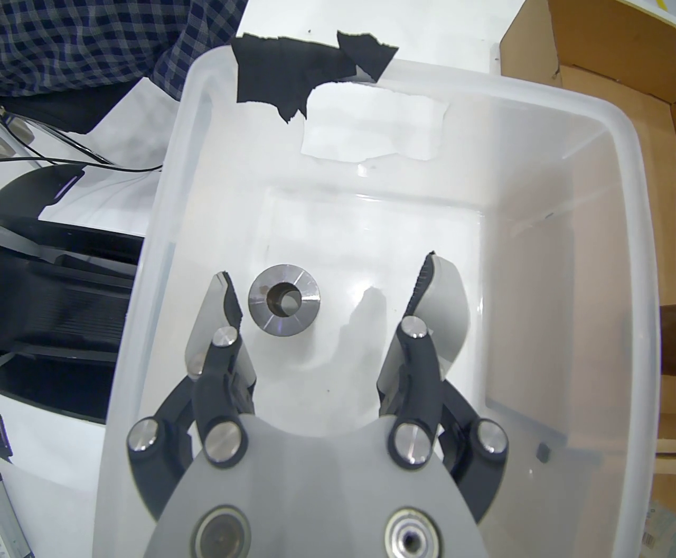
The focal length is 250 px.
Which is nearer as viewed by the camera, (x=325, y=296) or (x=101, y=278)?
(x=325, y=296)

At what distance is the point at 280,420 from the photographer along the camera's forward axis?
0.551ft

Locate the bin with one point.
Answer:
(629, 159)

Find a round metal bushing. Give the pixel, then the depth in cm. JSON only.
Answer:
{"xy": [283, 305], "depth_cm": 13.8}

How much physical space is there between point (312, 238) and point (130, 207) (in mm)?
429

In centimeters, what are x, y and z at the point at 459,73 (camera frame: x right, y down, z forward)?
(5.4, -8.0, 9.8)

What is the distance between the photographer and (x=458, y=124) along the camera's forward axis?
0.120 metres

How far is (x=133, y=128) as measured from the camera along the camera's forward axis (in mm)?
820

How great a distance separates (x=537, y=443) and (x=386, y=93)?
0.185m

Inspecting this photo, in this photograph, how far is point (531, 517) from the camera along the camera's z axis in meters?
0.111

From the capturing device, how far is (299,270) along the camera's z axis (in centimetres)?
13.3

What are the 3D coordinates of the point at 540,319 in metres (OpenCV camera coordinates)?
(0.116, 0.028, 0.131)

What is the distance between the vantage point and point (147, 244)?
87mm

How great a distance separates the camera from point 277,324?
0.128 metres

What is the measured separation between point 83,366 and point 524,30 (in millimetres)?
778

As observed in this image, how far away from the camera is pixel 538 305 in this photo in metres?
0.134

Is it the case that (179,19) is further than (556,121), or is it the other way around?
(179,19)

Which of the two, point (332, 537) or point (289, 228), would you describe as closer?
point (332, 537)

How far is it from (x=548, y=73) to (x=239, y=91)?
0.195 metres
